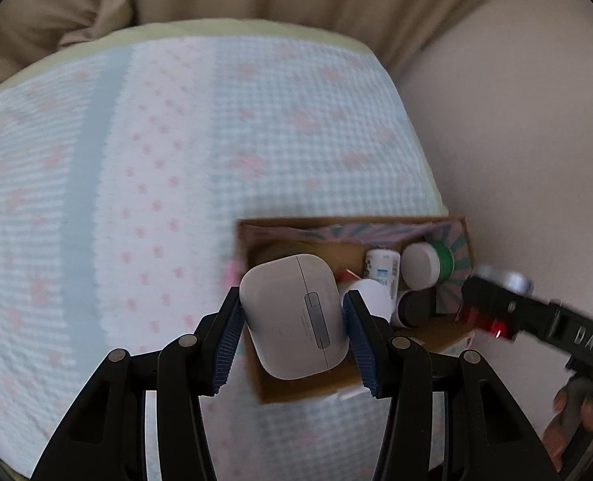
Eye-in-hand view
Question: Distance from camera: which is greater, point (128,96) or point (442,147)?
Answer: point (442,147)

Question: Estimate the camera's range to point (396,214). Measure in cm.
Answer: 36 cm

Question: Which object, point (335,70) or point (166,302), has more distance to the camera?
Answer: point (335,70)

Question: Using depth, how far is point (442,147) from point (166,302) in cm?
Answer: 69 cm

